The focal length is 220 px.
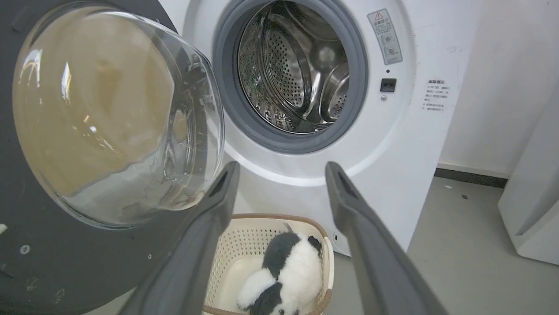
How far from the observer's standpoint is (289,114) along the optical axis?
2.780 feet

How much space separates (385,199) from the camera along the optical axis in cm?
44.6

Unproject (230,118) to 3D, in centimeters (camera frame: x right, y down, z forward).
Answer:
(-12.2, -10.0, 54.2)

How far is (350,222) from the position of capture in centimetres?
8.0

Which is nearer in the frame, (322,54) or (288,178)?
(288,178)

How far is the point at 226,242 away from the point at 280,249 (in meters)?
0.178

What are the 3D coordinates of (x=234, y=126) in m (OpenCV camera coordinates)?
(-0.115, -0.079, 0.556)

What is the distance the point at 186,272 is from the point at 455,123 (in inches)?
37.69

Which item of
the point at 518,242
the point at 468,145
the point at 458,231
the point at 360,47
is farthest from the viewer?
the point at 468,145

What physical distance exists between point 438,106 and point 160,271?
1.293ft

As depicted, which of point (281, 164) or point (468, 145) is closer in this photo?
point (281, 164)

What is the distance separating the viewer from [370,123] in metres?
0.399

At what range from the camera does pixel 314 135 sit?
48.1 centimetres

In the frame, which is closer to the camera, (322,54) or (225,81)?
(225,81)

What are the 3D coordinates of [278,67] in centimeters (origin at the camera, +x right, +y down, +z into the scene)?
(-0.2, -33.7, 80.2)

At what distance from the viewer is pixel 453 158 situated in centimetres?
80.7

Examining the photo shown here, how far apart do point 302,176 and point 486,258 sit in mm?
564

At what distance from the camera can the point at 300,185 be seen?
53.0 centimetres

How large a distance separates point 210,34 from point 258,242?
1.753ft

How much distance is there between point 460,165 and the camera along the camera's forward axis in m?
0.806

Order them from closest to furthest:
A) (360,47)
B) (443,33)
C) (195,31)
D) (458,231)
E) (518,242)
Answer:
(443,33), (360,47), (195,31), (518,242), (458,231)

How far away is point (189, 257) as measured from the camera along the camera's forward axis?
0.213ft

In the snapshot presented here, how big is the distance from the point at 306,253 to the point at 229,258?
245 mm
